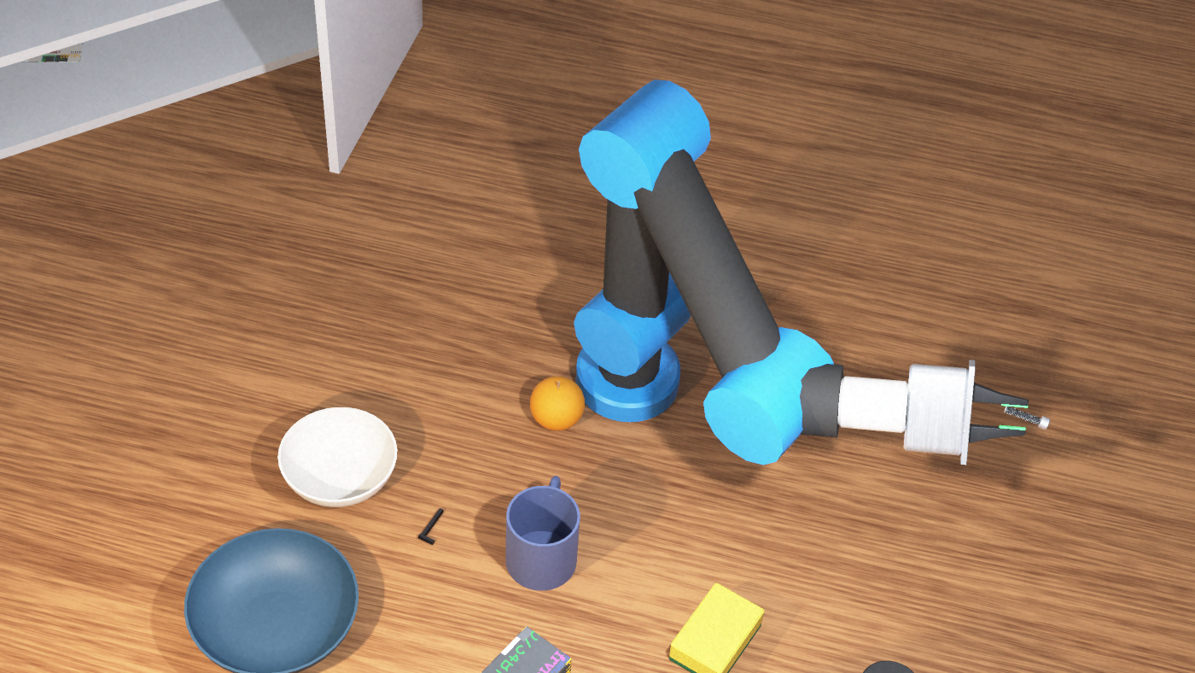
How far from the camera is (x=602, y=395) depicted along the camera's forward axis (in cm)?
213.2

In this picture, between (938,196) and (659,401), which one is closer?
(659,401)

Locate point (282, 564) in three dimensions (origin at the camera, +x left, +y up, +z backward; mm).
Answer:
(354, -256, -1976)

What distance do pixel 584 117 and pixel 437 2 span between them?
1.087ft

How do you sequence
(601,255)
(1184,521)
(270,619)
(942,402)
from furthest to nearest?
(601,255)
(1184,521)
(270,619)
(942,402)

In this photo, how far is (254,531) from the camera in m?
1.963

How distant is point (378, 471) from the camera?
2.070 m

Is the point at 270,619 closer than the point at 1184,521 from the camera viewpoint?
Yes

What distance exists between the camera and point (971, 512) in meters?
2.088

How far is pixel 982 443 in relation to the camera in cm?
215.7

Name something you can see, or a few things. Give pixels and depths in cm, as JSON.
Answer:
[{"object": "bowl", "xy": [271, 602], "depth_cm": 195.4}, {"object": "sponge", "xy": [716, 632], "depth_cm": 192.4}]

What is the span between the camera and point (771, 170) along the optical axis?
245.6 centimetres

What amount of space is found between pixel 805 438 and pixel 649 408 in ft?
0.638

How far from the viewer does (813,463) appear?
2124 mm

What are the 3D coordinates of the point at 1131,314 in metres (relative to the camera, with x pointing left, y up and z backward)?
(-0.702, 0.029, -2.311)

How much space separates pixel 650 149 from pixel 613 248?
179mm

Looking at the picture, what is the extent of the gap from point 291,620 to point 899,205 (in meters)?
1.023

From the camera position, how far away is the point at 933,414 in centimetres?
177.2
